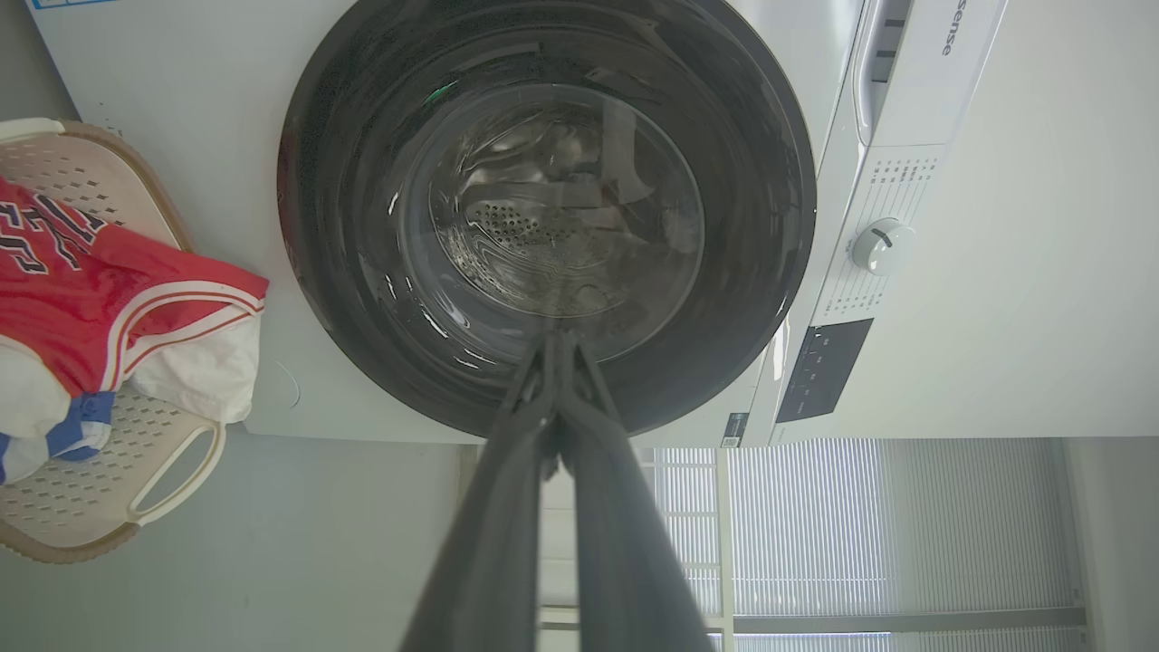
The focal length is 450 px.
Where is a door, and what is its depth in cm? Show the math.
Position in the image: (361, 136)
Endpoints: (281, 217), (814, 217)
Span in the image = 814 − 281 = 533 px
Actual span ≈ 48.8 cm
Distance = focal length × actual span / span in the image = 450 × 48.8 / 533 = 41.2 cm
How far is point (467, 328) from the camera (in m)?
0.527
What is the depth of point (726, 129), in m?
0.365
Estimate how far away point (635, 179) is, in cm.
43.9
